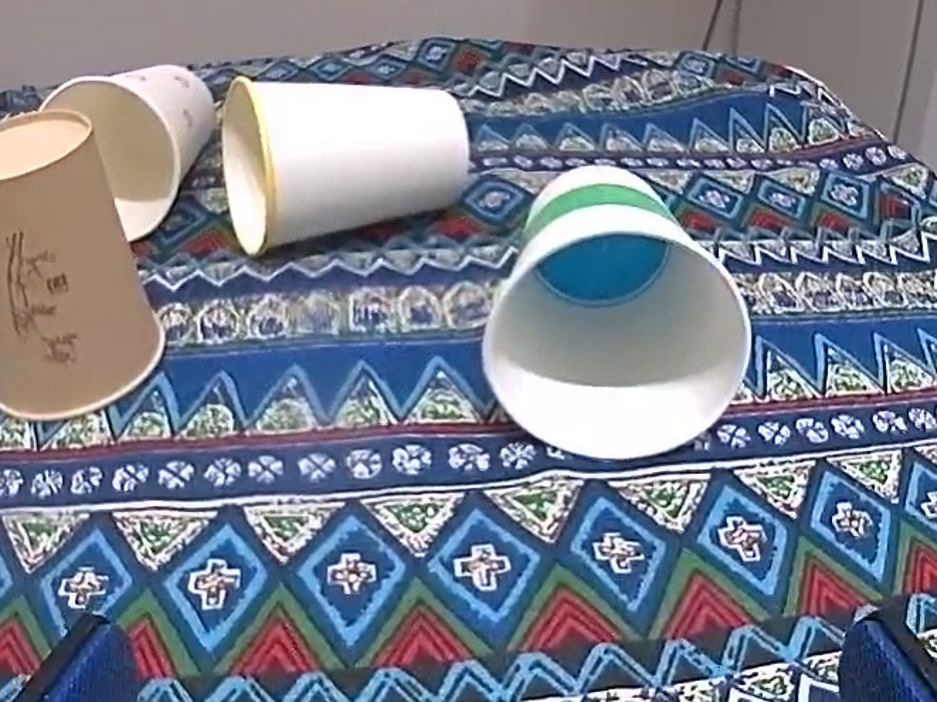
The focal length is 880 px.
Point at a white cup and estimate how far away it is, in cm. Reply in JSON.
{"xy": [318, 153], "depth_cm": 32.3}
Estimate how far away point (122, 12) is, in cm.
109.5
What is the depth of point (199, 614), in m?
0.213
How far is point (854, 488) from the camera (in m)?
0.253
